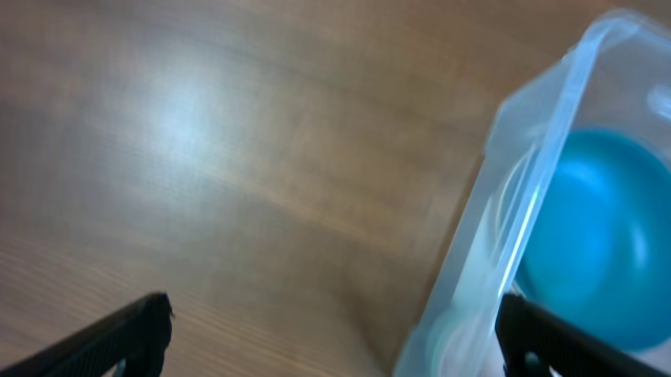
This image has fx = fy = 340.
Estimate the camera's range to pixel [432, 88].
A) 38 centimetres
B) 20 centimetres
Answer:
A) 38 centimetres
Camera distance of pixel [293, 192]?
A) 51 centimetres
B) 25 centimetres
C) 35 centimetres
Answer:
C) 35 centimetres
How far does pixel [90, 218] sit from pixel [578, 56]?
A) 19 centimetres
B) 29 centimetres
C) 45 centimetres
Answer:
C) 45 centimetres
Would pixel [90, 218] be more than 21 centimetres from the camera in this shot?
A) No
B) Yes
Answer:
B) Yes
